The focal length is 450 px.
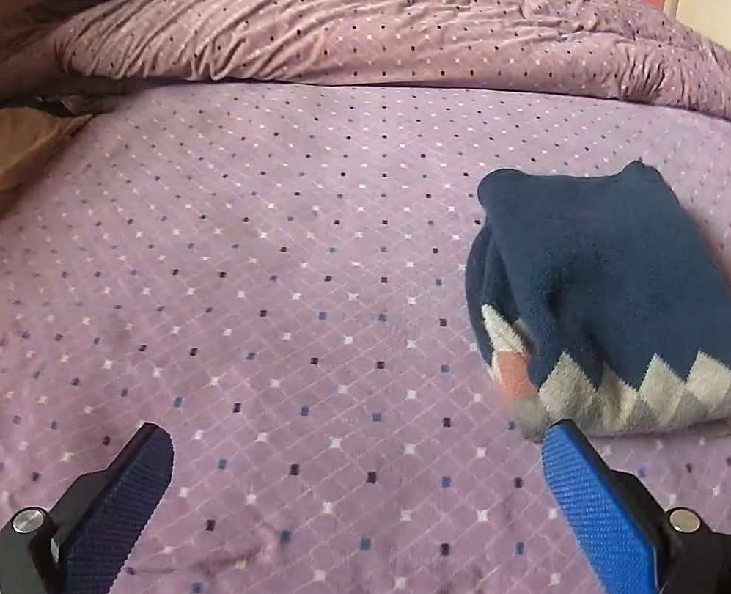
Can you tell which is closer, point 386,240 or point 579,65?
point 386,240

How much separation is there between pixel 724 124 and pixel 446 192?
0.825m

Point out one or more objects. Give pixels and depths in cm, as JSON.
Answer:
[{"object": "bedspread", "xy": [245, 305], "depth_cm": 41.3}]

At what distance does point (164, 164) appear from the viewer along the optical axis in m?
0.609

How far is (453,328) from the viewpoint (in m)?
0.394

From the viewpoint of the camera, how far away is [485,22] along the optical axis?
2.449 ft

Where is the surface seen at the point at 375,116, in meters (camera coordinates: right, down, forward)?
(0.017, -0.287, 0.682)

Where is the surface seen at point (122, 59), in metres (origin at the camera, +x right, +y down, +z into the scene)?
(-0.486, -0.480, 0.727)

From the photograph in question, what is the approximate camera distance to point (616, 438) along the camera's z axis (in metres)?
0.311

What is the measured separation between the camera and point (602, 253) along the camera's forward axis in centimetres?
34.7

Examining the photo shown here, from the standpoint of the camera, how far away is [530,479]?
296 millimetres

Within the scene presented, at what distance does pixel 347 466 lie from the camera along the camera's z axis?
30.4 cm

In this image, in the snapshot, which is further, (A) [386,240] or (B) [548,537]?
(A) [386,240]

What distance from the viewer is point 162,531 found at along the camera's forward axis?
26.5 cm

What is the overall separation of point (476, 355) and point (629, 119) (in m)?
0.665

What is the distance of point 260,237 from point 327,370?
0.642 ft

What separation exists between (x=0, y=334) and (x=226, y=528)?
0.348 m

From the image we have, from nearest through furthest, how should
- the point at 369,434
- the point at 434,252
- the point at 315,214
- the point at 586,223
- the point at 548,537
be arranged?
the point at 548,537 → the point at 369,434 → the point at 586,223 → the point at 434,252 → the point at 315,214
